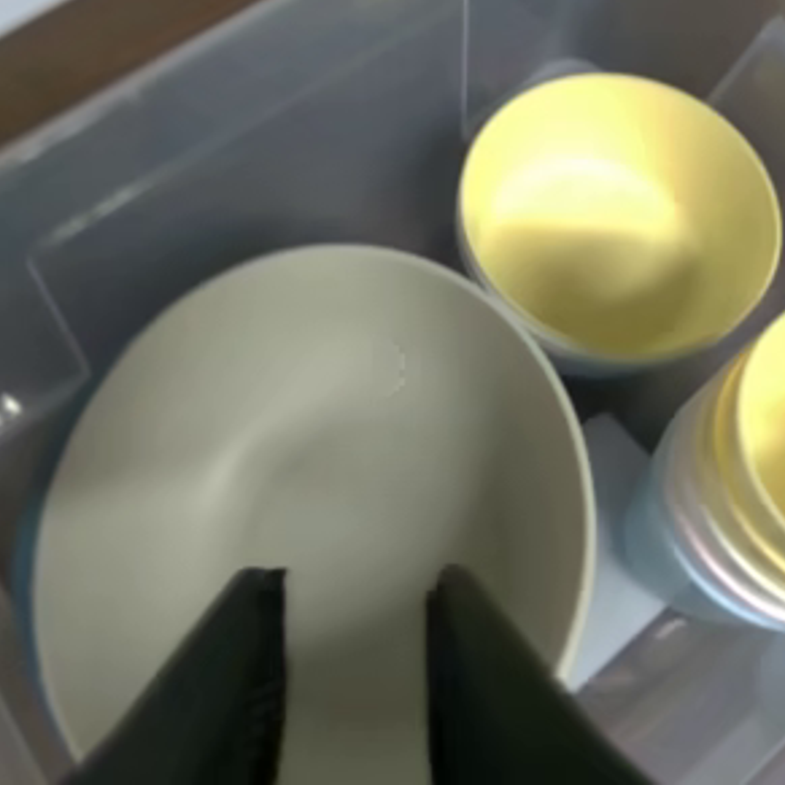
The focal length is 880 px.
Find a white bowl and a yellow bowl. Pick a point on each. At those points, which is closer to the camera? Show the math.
White bowl: at (325, 435), depth ≈ 30.4 cm
Yellow bowl: at (619, 203), depth ≈ 36.4 cm
Depths: 30.4 < 36.4
Closer to the camera: white bowl
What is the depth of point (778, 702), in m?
0.319
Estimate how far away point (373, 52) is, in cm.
32.5
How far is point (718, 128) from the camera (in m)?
0.334
